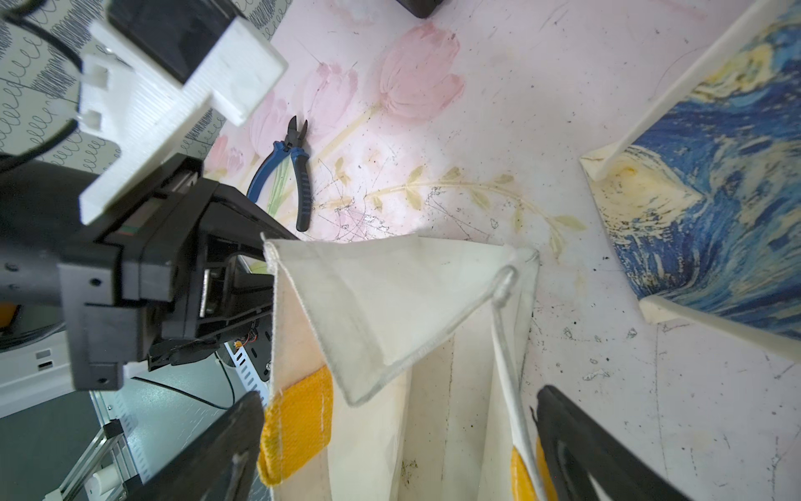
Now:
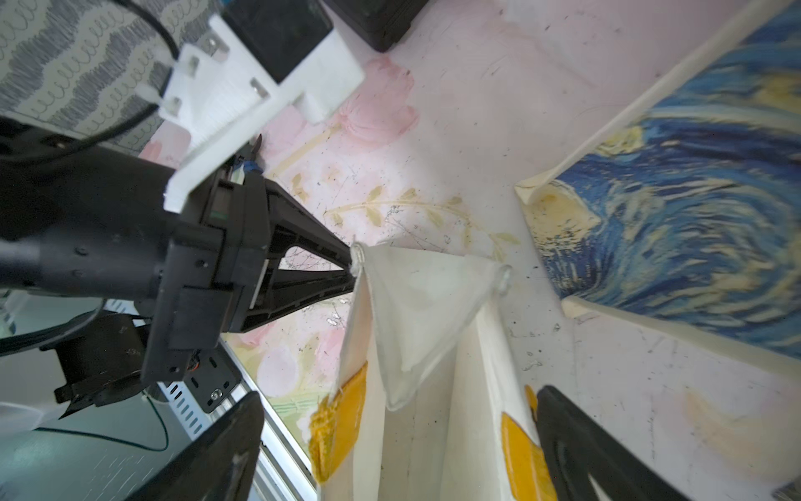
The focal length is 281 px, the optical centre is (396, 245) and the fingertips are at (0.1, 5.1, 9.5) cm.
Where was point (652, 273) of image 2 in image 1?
[783, 270]
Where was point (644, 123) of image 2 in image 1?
[777, 38]
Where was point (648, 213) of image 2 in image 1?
[781, 184]
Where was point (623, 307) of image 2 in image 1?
[730, 315]
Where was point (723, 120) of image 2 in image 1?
out of view
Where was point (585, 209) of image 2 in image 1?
[678, 183]
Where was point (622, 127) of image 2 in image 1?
[736, 51]
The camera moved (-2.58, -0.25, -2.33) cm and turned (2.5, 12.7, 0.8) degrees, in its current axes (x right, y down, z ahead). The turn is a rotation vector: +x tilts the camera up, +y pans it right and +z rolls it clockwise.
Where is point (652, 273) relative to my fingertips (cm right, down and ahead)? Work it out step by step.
Match in image 1: (783, 270)
Lens distortion: small
Corrected for the turn = (783, 270) rotated by (-2.5, -12.7, -0.8) degrees = (644, 272)
Disparity in x = 644 − 652 = -8 px, too small to triangulate
Depth by eye ≈ 20.7 cm
Right of the camera ≈ 18.9 cm
Down from the camera ≈ 1.9 cm
From the fingertips = (right, down, depth) − fingertips = (18.9, 1.9, 20.7) − (0.1, 5.1, 9.5) = (18.8, -3.2, 11.2) cm
Would the fingertips close on that exact spot? no
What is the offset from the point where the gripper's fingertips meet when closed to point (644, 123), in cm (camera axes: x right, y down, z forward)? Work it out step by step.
Match in image 1: (777, 38)
Lens distortion: small
Corrected for the turn = (777, 38) rotated by (-2.5, -12.7, -0.8) degrees = (631, 93)
Disparity in y = 93 − 123 = -30 px
Pixels from centre = 93 − 245 = -152 px
Depth = (focal length × move down − pixels from centre × move ahead) ÷ disparity = (281 × (-0.25) − (-152) × (-2.33)) ÷ (-30) = (-70.25 − 354.16) ÷ (-30) = -424.41 ÷ (-30) = 14.1 cm
Right of the camera ≈ 12.5 cm
Down from the camera ≈ -5.7 cm
From the fingertips = (right, down, depth) − fingertips = (12.5, -5.7, 14.1) − (0.1, 5.1, 9.5) = (12.4, -10.8, 4.6) cm
Would the fingertips close on that exact spot? no
